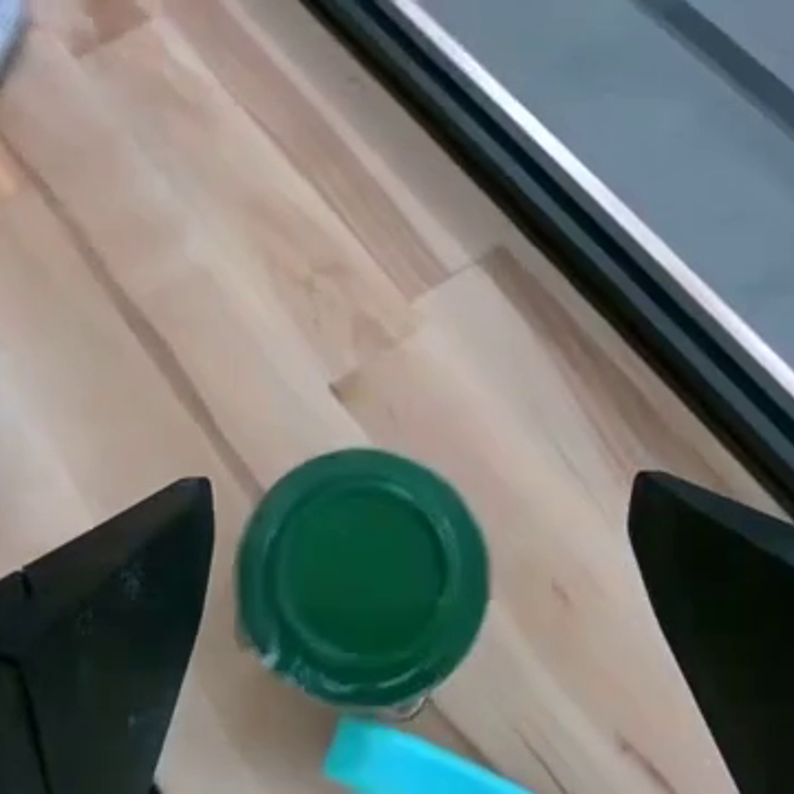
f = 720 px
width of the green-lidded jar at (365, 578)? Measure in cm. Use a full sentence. The green-lidded jar at (365, 578) is roughly 4.5cm across.
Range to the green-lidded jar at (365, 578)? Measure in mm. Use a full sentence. Relative to the camera, the green-lidded jar at (365, 578) sits at a depth of 123mm.
